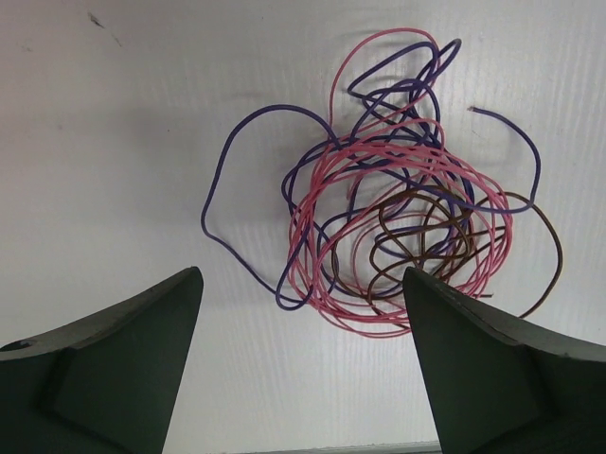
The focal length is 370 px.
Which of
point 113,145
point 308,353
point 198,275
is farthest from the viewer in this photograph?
point 308,353

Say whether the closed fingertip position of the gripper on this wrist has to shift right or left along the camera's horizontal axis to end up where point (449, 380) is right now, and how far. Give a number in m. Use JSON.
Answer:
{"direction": "right", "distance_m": 0.046}

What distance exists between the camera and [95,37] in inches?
6.32

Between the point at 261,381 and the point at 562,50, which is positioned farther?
the point at 261,381

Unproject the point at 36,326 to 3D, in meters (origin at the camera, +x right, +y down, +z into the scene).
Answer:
(-0.155, 0.055, 0.225)

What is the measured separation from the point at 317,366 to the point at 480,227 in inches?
4.98

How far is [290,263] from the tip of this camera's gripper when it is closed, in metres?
0.040

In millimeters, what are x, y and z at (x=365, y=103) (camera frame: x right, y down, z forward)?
(32, -60, 164)

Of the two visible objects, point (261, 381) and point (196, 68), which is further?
point (261, 381)

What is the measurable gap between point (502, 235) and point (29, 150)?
23.7 cm

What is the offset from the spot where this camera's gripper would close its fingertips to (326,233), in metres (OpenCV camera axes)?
(0.018, -0.019, 0.043)

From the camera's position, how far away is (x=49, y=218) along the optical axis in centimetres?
19.6

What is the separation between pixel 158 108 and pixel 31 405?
142 mm

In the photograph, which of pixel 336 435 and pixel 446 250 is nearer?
pixel 446 250

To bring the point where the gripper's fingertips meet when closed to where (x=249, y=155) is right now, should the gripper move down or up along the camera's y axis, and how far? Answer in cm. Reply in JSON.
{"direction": "up", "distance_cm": 5.6}

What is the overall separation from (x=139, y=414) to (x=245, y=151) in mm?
121

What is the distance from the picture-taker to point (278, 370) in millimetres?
233

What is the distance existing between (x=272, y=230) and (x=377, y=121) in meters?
0.075

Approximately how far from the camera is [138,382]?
0.096 m

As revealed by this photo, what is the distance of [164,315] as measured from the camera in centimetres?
11.2

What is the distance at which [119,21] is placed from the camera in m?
0.158

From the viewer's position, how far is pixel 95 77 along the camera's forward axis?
16.7 centimetres

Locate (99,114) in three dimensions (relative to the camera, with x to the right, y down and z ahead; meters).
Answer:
(-0.091, -0.057, 0.173)

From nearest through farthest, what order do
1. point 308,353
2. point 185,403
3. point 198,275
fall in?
point 198,275
point 308,353
point 185,403

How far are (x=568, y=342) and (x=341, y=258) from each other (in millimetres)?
130

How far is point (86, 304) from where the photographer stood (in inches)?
8.54

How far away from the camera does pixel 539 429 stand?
0.063 m
